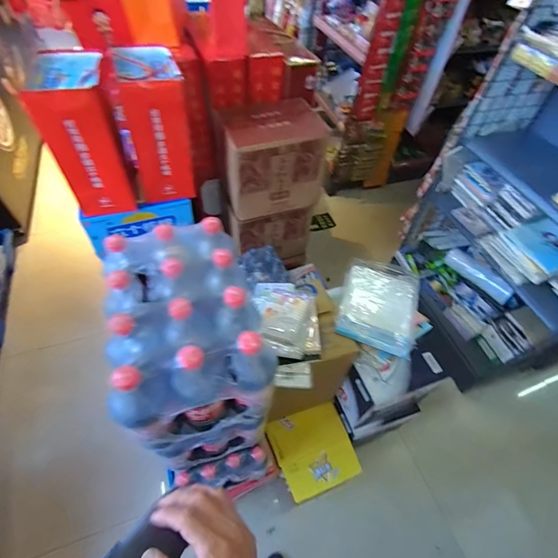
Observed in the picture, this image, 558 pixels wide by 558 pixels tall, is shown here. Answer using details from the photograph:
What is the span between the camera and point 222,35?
899mm

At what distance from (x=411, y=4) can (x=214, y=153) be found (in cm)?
115.2

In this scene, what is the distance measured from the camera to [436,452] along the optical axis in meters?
1.296

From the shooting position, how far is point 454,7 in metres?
1.492

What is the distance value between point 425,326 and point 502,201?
703 mm

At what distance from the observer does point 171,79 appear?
29.41 inches

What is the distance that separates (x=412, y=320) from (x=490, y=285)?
82.3 centimetres

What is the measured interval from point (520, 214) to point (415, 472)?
1.093 metres

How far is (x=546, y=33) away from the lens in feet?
3.089

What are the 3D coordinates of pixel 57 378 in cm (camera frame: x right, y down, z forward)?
(-104.4, 47.0, 153.3)

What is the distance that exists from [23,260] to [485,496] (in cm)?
229.4

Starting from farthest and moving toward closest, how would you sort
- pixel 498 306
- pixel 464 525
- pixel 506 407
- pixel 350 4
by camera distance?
pixel 350 4
pixel 498 306
pixel 506 407
pixel 464 525

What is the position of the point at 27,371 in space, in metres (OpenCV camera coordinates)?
(-1.131, 0.414, 1.459)

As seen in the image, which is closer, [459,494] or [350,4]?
[459,494]

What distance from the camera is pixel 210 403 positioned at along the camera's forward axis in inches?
18.14

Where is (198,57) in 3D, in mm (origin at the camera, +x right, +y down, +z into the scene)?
(-231, -640, 938)

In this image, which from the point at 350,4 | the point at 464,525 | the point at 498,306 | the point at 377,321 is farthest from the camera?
the point at 350,4

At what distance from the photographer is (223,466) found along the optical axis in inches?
30.89

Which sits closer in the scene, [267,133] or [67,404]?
[267,133]

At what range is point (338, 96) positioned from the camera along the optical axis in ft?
7.097

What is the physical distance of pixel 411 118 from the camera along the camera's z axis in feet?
6.289

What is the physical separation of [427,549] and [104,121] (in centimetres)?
171.6

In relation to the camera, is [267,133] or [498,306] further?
[498,306]
